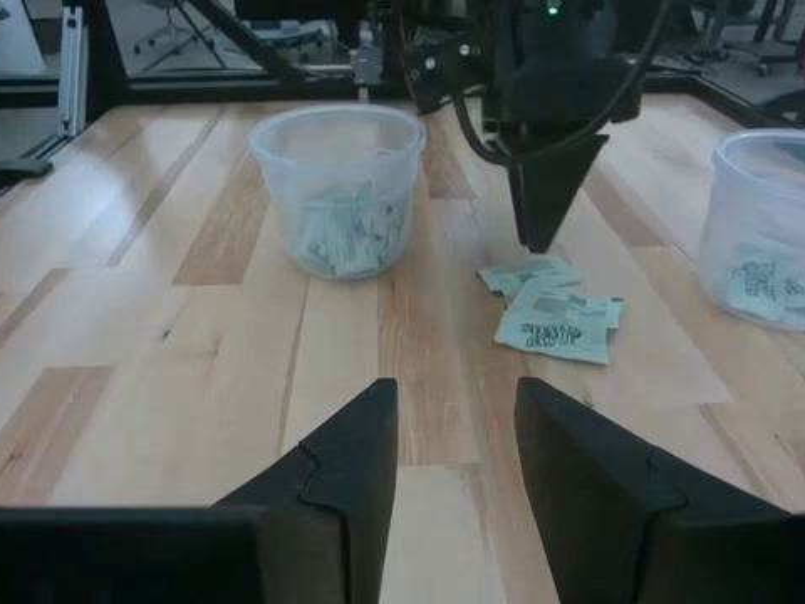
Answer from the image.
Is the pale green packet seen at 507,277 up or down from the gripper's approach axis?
down

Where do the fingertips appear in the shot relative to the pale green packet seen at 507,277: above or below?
below

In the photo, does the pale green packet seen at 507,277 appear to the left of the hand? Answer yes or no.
no

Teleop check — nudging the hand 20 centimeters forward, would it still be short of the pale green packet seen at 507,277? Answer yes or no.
yes

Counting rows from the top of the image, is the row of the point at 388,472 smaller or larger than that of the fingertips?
larger

